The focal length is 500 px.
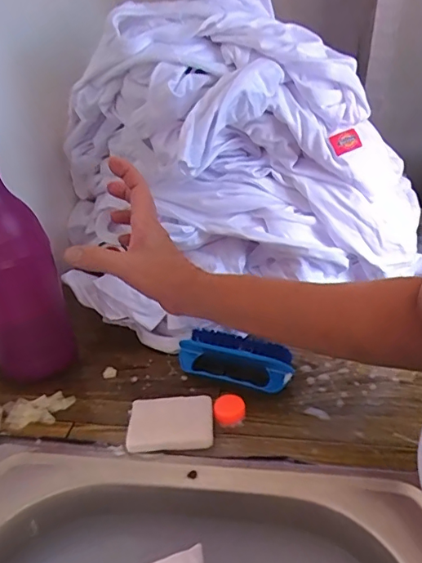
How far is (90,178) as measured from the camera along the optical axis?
735 mm

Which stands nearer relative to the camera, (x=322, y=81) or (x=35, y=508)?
(x=35, y=508)

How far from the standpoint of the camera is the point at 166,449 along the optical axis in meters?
0.473

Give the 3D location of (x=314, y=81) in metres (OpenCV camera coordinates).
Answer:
(0.105, -0.202, 0.499)

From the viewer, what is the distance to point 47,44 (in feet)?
1.708

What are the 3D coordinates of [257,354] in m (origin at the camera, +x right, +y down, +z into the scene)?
(0.049, 0.076, 0.524)

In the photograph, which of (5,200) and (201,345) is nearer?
(5,200)

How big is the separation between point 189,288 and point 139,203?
0.310 ft

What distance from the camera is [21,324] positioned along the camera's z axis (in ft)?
1.850

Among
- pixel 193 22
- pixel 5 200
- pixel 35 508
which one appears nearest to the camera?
pixel 35 508

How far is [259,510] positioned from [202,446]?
7.5cm

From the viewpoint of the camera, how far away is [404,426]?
18.87 inches

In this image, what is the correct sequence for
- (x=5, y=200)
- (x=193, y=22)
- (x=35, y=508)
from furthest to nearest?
1. (x=193, y=22)
2. (x=5, y=200)
3. (x=35, y=508)

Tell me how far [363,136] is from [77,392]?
16.22 inches

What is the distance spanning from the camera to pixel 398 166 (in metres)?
0.598

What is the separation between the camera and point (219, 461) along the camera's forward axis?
46.0cm

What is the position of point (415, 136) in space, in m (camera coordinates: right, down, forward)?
(0.402, -0.283, 0.966)

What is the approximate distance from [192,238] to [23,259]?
0.175m

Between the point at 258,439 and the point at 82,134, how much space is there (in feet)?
1.551

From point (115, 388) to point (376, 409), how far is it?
275mm

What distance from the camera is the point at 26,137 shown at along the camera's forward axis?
2.261 ft

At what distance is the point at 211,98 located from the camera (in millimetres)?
484
